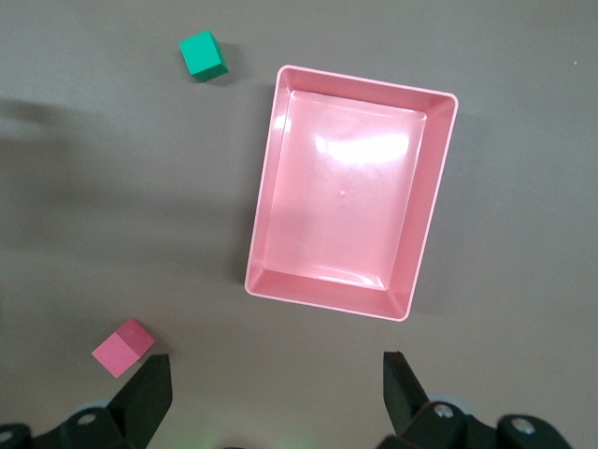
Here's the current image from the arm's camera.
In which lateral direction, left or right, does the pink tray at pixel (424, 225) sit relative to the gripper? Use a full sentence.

From the hand's current position, the pink tray at pixel (424, 225) is to the right.

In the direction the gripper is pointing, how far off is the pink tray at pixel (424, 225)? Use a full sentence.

In the gripper's forward direction, the gap from the tips to the pink tray at pixel (424, 225) measures 34.7 cm.

